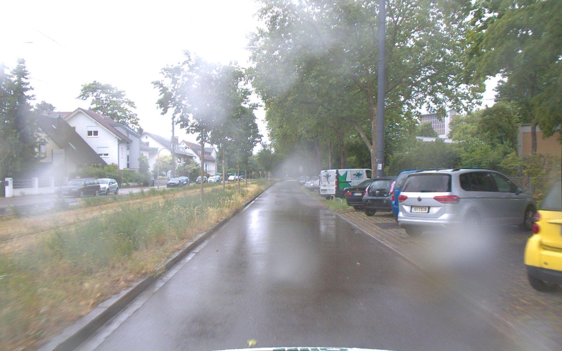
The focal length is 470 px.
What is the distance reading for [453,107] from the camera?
88.3ft

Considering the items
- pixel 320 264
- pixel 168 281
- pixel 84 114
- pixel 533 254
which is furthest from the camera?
pixel 84 114

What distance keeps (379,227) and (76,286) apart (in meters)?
9.81

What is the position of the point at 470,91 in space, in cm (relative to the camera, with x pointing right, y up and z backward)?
(1028, 428, -2627)

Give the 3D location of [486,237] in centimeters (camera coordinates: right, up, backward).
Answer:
(481, -148, -1135)

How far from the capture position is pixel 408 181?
36.9ft

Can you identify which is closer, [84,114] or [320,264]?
[320,264]

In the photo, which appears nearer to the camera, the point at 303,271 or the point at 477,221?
the point at 303,271

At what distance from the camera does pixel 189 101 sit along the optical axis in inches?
683

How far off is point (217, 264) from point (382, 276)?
109 inches

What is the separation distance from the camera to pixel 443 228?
425 inches

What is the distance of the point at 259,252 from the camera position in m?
9.41

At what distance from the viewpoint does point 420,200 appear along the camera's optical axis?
11133 mm

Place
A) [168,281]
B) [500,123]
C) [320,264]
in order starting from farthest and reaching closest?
[500,123] → [320,264] → [168,281]

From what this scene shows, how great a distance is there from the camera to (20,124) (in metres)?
37.9

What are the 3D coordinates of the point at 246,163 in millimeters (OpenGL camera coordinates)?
(-3148, 678, -38499)

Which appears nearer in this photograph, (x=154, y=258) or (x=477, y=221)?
(x=154, y=258)

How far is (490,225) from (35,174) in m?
38.6

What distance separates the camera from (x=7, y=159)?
35.1 metres

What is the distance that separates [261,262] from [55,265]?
129 inches

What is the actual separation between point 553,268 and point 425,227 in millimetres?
5236

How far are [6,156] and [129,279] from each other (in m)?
34.7

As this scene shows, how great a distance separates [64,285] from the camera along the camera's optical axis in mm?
5850
